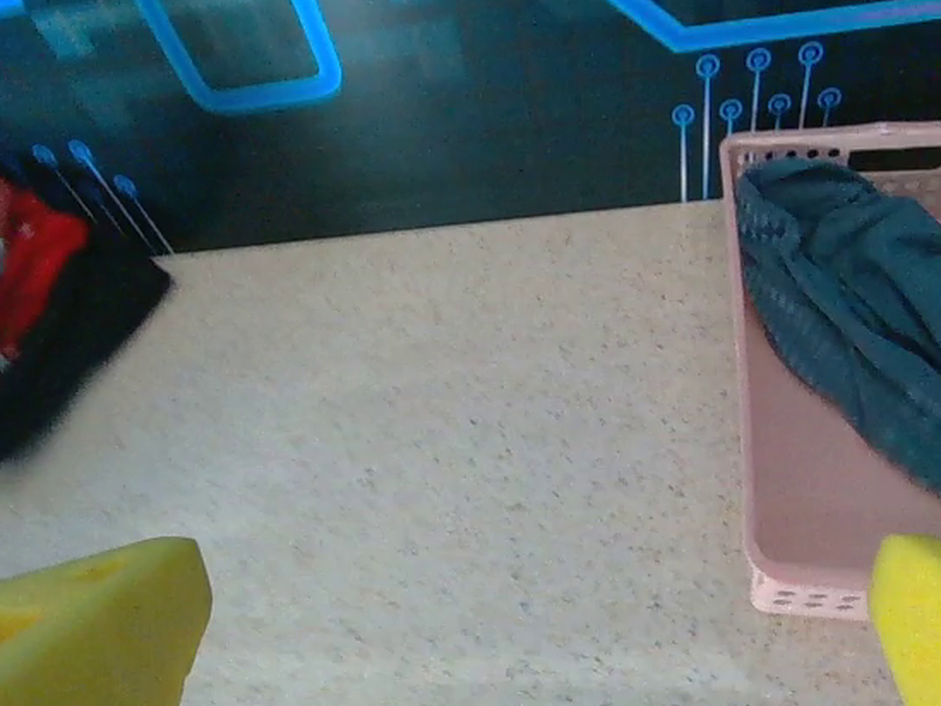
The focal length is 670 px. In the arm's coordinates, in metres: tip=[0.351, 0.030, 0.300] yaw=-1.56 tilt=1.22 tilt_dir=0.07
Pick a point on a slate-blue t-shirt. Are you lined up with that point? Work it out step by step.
Slate-blue t-shirt: pixel (902, 331)
Spot straight below the gripper: below the picture
Gap right in the picture ~ 0.189 m
Gap up in the picture ~ 0.237 m
Picture right, in the arm's axes = (cos(yaw), sin(yaw)) = (cos(-1.56), sin(-1.56)) = (0.011, -1.000)
Picture up, in the arm's axes = (-sin(yaw), cos(yaw)) = (1.000, 0.011)
Move = gap right * picture right + gap up * picture up = 0.189 * (0.011, -1.000) + 0.237 * (1.000, 0.011) = (0.239, -0.186) m
Target = tip + move = (0.351, 0.030) + (0.239, -0.186) = (0.590, -0.156) m
Length of the move = sqrt(0.239**2 + (-0.186)**2) = 0.303 m
Lined up (within 0.02 m)? 0.303 >= 0.02, so no
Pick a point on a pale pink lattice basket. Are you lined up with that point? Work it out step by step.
Pale pink lattice basket: pixel (799, 485)
Spot straight below the gripper: below the picture
Gap right in the picture ~ 0.112 m
Gap up in the picture ~ 0.160 m
Picture right, in the arm's axes = (cos(yaw), sin(yaw)) = (cos(-1.56), sin(-1.56)) = (0.011, -1.000)
Picture up, in the arm's axes = (-sin(yaw), cos(yaw)) = (1.000, 0.011)
Move = gap right * picture right + gap up * picture up = 0.112 * (0.011, -1.000) + 0.160 * (1.000, 0.011) = (0.161, -0.110) m
Target = tip + move = (0.351, 0.030) + (0.161, -0.110) = (0.512, -0.080) m
Length of the move = sqrt(0.161**2 + (-0.110)**2) = 0.195 m
Lined up (within 0.02 m)? 0.195 >= 0.02, so no
